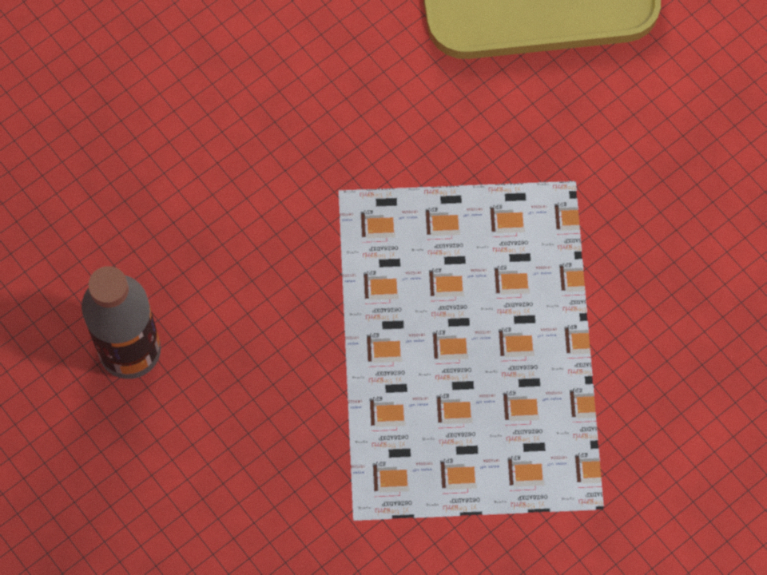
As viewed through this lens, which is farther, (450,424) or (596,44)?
(596,44)

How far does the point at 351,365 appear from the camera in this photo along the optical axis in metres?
1.761

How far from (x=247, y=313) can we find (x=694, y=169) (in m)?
0.417

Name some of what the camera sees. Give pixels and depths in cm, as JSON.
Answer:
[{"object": "bottle", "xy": [121, 323], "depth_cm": 163.4}]

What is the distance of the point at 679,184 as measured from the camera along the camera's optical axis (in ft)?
5.975

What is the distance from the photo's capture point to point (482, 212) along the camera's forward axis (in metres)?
1.810

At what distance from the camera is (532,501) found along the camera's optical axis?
67.89 inches

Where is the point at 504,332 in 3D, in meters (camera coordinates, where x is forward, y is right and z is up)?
(1.773, 0.104, -0.039)

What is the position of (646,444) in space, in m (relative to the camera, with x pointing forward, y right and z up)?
(1.743, 0.223, -0.133)

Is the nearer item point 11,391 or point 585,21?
point 11,391

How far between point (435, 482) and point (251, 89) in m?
0.397

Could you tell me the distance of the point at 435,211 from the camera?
5.936ft

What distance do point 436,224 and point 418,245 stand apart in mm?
26

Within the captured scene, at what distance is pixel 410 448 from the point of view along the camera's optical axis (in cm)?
173.8

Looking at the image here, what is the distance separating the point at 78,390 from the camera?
5.744ft

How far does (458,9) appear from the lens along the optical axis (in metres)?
1.871

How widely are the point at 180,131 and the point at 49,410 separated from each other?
27.8cm
